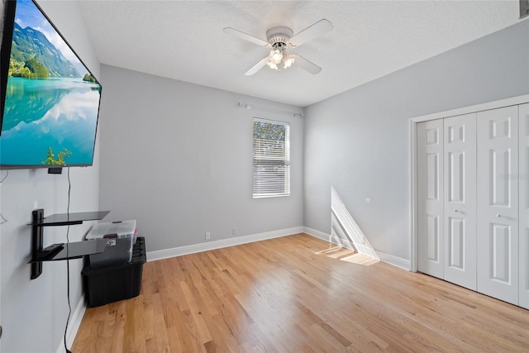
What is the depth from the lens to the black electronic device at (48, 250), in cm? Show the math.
Opposite edges: (37, 257), (63, 245)
True span parallel to the image plane ≈ 16.8 cm
Apparent span = √((63 - 37)² + (257 - 245)²) = 29 px
Focal length ≈ 200 px
Depth = focal length · true span / apparent span = 200 · 16.8 / 29 = 115.9 cm
